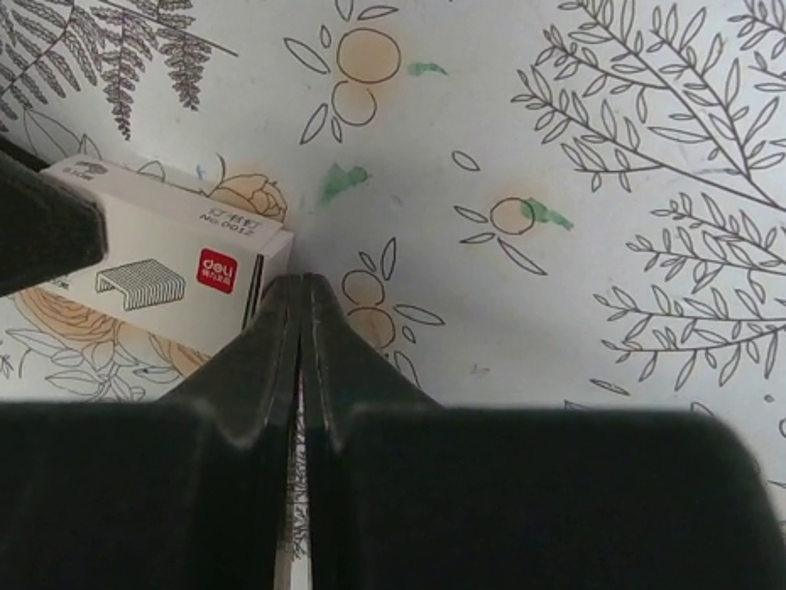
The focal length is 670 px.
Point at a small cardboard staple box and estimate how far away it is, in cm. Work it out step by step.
Location: (185, 271)
Opposite edges: (128, 321), (176, 188)
Span in the image = √((176 - 128)² + (321 - 188)²) = 141 px
True span ≈ 3.2 cm
Distance = focal length × true span / span in the image = 670 × 3.2 / 141 = 15.2 cm
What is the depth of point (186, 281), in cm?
14.4
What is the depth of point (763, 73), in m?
0.112
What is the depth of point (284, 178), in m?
0.145
